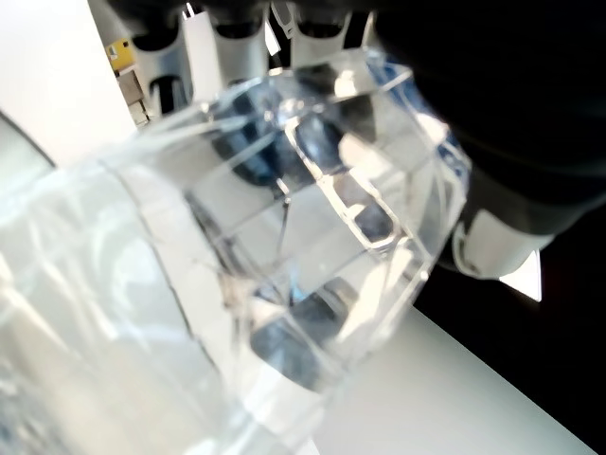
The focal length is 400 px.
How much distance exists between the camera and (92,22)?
19.86 inches

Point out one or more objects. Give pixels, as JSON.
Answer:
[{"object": "transparent bottle wall", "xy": [284, 275]}]

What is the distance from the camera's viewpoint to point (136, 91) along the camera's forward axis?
5.127 metres
